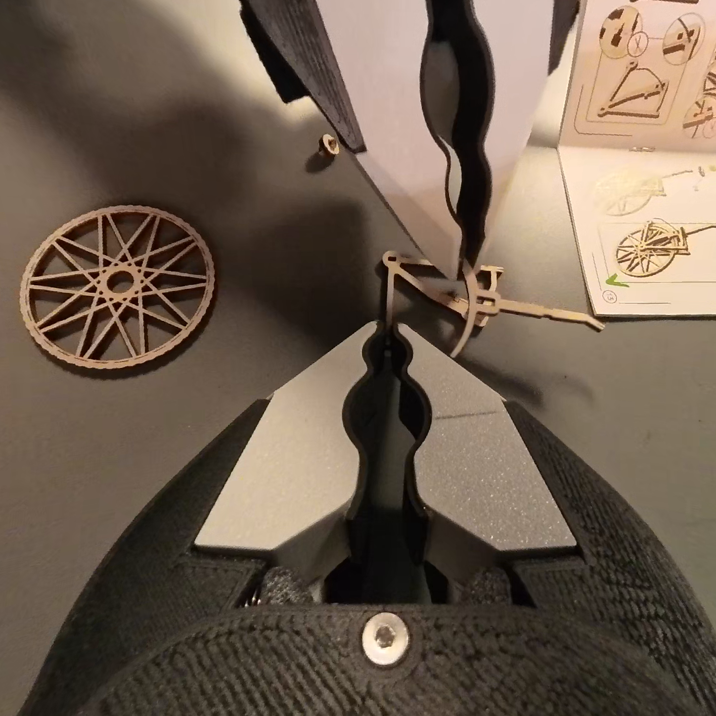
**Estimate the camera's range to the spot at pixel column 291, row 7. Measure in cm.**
8.6

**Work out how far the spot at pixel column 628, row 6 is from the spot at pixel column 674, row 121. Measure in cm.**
5.4

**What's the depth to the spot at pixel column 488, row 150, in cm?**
11.7

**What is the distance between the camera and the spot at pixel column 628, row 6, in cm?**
15.9

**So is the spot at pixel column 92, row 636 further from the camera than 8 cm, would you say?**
Nope

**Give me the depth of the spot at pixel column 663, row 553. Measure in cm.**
6.0

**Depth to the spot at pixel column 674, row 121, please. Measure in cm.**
17.8

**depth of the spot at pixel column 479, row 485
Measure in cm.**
7.3

